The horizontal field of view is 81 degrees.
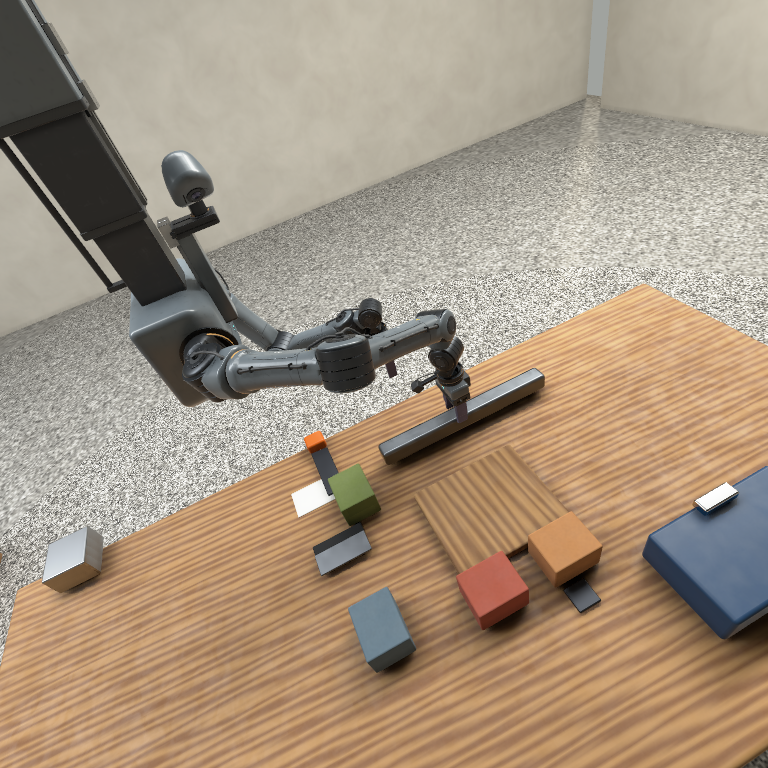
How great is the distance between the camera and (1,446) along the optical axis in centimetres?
315.8

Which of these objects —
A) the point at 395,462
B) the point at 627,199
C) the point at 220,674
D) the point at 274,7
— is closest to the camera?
the point at 220,674

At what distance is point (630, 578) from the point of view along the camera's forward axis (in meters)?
0.885

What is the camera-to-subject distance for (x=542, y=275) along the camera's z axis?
3109mm

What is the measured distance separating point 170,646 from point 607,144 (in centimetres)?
521.4

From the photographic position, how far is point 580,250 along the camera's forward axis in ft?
10.551

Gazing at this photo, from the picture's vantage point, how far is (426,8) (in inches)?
168.88

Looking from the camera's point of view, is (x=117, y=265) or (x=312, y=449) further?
(x=312, y=449)

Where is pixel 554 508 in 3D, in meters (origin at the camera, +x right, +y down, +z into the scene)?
(0.379, 0.277, 0.996)

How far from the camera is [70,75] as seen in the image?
2.556 feet

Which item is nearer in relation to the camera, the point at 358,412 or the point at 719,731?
the point at 719,731

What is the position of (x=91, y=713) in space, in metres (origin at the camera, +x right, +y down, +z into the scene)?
(-0.614, 0.692, 0.940)

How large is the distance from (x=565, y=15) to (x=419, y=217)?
2.973 metres

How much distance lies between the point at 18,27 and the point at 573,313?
2.697 metres

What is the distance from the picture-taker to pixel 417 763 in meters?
0.761

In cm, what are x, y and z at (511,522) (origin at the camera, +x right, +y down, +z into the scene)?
(28.4, 30.8, 99.6)

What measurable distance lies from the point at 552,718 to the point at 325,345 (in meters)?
0.747

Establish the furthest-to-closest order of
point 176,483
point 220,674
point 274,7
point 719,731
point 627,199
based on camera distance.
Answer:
1. point 274,7
2. point 627,199
3. point 176,483
4. point 220,674
5. point 719,731

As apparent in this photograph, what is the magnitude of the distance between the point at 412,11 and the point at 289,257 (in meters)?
2.619

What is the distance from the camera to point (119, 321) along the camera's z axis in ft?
13.508

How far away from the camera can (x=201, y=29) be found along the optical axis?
3746mm

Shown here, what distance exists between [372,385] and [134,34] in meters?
3.540

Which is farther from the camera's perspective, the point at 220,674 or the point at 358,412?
the point at 358,412
